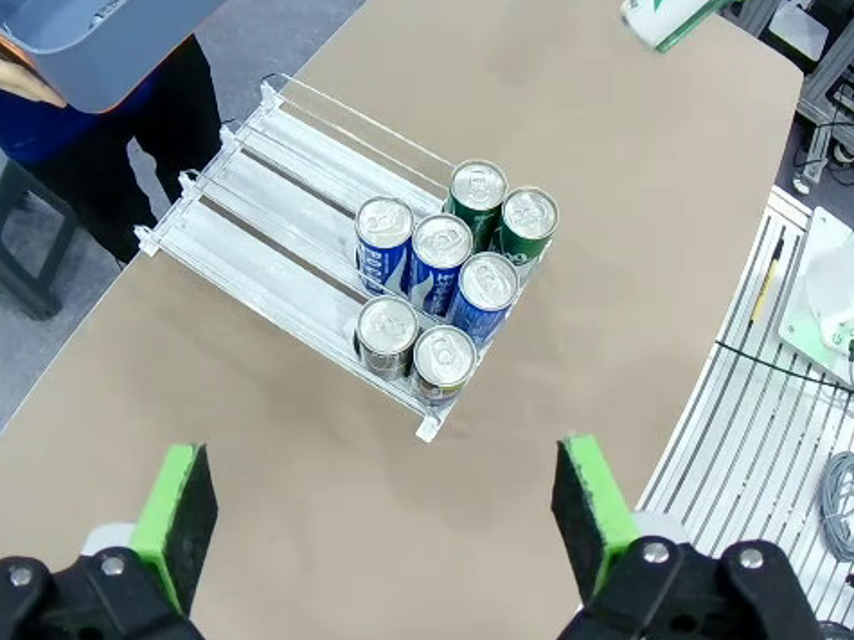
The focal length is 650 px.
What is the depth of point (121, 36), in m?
0.463
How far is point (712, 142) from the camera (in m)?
0.763
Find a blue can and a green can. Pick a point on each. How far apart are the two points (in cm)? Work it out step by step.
Blue can: at (441, 241), depth ≈ 54.8 cm
Green can: at (477, 178), depth ≈ 57.3 cm
Gap in the image plane ≈ 6.6 cm
Depth gap = 57.3 - 54.8 = 2.5 cm
Total distance = √(gap in the image plane² + depth gap²) = √(6.6² + 2.5²) = 7.1 cm
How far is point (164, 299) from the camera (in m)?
0.673
